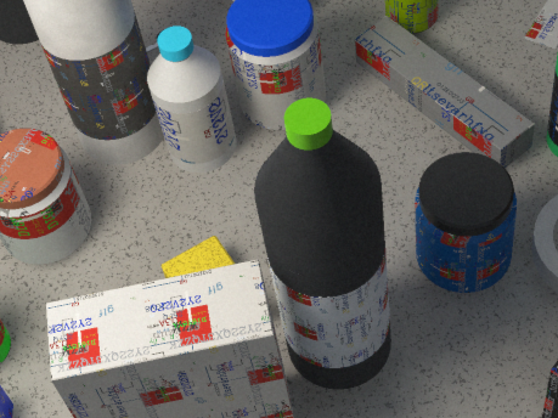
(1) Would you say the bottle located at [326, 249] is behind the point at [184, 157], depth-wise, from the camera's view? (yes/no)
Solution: no
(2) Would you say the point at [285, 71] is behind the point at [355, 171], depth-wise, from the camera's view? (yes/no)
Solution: yes
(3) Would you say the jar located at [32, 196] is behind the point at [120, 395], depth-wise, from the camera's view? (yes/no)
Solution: yes
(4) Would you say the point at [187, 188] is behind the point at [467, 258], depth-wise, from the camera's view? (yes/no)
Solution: yes
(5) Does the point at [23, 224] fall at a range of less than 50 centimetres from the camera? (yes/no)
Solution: no
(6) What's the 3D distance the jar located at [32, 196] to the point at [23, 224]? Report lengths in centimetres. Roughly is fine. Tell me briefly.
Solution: 3 centimetres or so.
